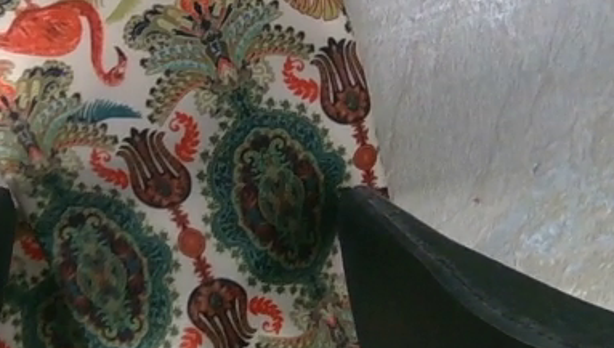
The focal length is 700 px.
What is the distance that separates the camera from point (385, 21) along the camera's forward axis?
14.3 cm

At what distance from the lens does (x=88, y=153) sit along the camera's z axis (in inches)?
5.33

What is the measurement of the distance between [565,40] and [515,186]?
0.112 ft

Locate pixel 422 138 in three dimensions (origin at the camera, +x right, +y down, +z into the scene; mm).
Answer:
(24, -8, 157)

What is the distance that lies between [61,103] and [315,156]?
0.172 feet

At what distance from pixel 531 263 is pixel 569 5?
0.062 m

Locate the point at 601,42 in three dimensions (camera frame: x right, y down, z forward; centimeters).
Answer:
(5.9, -2.7, 15.1)

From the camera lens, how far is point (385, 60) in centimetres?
14.7

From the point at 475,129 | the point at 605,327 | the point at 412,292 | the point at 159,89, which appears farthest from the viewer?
the point at 475,129

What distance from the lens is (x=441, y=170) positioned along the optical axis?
16.1 centimetres

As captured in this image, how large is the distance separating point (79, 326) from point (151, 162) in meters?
0.047

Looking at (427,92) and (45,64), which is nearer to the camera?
(45,64)

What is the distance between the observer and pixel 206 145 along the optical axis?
13.6cm

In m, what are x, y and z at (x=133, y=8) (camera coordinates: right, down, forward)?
(-0.033, -0.031, 0.127)

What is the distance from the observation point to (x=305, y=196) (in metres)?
0.146

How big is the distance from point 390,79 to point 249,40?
3.2cm

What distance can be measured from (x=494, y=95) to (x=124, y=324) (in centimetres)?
9.1

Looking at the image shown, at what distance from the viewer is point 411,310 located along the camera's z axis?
0.363 feet

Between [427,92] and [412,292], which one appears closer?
[412,292]

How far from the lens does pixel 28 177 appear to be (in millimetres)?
137

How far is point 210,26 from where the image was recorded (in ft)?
0.430

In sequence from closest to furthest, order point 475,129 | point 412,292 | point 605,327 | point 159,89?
point 605,327
point 412,292
point 159,89
point 475,129
